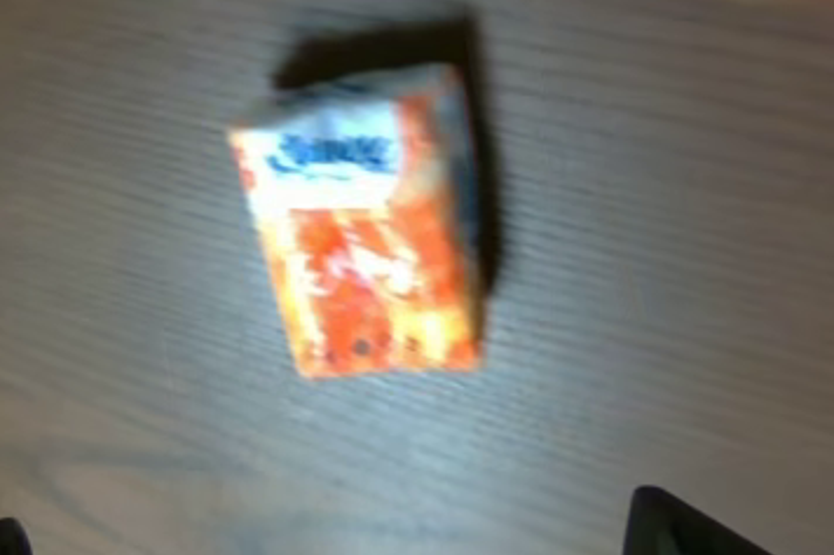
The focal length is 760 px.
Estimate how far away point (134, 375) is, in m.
0.271
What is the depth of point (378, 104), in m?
0.167
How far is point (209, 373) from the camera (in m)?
0.259
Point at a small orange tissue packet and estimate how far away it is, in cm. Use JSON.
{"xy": [352, 151], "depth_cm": 17.0}
